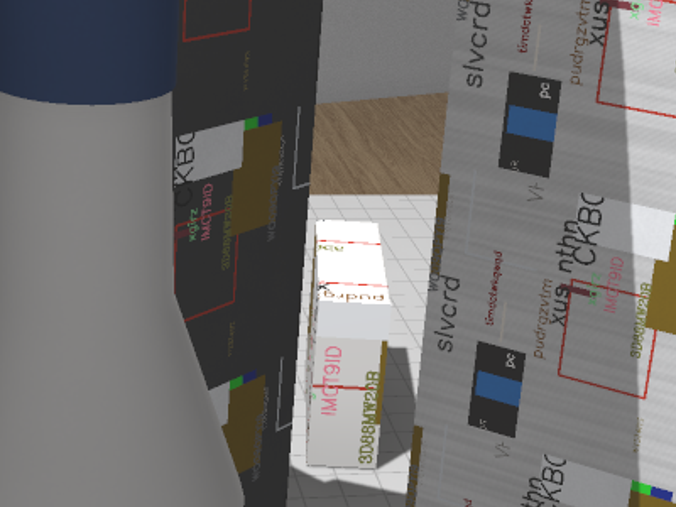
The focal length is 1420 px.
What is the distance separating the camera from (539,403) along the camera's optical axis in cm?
36.3

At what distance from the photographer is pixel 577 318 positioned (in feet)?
1.153

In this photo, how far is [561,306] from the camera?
0.352 metres

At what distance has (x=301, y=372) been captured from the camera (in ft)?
2.030

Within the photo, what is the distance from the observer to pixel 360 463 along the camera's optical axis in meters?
0.544

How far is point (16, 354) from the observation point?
225mm

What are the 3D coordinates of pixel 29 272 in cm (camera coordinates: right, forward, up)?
(-4.8, 22.2, -0.3)

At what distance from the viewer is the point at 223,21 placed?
0.988ft

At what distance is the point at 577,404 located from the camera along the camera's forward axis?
1.176ft

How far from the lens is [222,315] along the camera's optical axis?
0.330 meters
